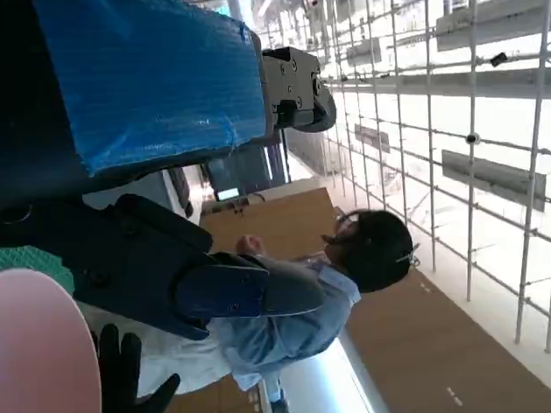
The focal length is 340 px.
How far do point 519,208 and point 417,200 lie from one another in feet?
4.294

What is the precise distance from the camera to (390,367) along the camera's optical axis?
2.289 m

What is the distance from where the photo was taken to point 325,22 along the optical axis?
185.75 inches

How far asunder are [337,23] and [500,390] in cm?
440.5

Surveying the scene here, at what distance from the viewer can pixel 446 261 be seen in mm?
3490

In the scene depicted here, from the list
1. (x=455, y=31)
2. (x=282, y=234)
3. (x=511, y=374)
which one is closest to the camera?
(x=511, y=374)

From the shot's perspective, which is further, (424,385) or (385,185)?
(385,185)

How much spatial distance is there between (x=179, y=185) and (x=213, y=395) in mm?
1759

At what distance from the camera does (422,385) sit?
212.6 centimetres

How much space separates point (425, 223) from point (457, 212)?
1.760ft

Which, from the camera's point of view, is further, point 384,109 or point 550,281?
point 384,109

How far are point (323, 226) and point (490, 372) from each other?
6.828 feet

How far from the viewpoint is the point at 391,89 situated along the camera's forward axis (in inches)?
152.80

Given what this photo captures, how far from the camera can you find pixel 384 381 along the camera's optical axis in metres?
2.196

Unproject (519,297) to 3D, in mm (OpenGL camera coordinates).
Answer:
(1910, -719, -2671)

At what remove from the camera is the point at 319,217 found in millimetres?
3972

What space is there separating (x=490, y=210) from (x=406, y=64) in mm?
1704

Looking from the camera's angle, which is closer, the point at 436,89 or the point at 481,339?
the point at 481,339

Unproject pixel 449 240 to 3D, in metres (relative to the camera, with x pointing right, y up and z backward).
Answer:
(1.781, -0.346, -3.497)

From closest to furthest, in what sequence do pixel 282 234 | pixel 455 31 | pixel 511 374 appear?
pixel 511 374 → pixel 455 31 → pixel 282 234

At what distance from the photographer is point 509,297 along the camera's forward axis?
2.824m

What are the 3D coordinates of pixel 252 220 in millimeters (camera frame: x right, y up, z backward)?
(-252, -161, -3801)

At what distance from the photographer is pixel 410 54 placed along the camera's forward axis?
345.6 centimetres
